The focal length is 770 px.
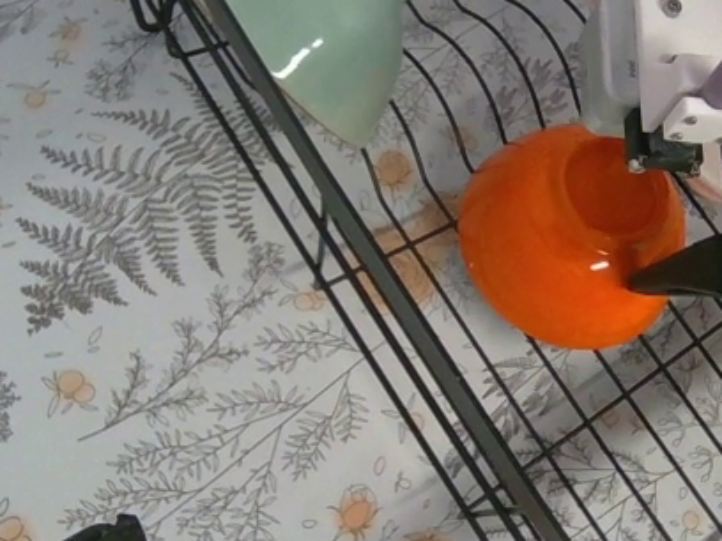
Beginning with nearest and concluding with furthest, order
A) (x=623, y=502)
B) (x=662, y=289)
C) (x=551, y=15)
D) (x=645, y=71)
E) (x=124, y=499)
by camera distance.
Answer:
(x=645, y=71) → (x=662, y=289) → (x=124, y=499) → (x=623, y=502) → (x=551, y=15)

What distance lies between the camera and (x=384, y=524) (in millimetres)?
343

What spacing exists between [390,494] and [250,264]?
127mm

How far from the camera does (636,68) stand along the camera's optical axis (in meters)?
0.223

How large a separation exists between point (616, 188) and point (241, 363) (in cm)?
18.5

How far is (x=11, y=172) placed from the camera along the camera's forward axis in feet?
1.247

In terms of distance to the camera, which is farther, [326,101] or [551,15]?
[551,15]

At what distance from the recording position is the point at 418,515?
13.63 inches

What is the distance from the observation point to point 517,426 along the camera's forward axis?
367 mm

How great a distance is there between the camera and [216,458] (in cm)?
34.5

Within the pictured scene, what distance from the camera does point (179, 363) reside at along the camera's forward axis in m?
0.358

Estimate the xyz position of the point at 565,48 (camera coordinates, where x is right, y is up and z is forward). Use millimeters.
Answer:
(124, 135, 454)

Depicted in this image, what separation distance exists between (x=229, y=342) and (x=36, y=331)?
80mm

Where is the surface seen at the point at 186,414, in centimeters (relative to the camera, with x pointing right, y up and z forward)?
(-7.4, -6.3, 35.0)

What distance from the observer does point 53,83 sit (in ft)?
1.310

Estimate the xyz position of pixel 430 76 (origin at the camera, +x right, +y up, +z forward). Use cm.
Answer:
(4.0, 10.9, 43.2)

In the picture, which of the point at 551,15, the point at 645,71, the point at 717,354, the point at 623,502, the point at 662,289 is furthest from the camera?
the point at 551,15

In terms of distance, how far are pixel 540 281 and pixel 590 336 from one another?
0.035 meters

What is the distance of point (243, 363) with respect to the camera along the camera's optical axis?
36.1 centimetres

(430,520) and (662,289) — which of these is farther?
(430,520)

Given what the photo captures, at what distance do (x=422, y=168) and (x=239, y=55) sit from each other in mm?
156

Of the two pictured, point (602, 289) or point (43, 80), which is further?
point (43, 80)

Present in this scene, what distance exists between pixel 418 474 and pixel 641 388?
127 mm
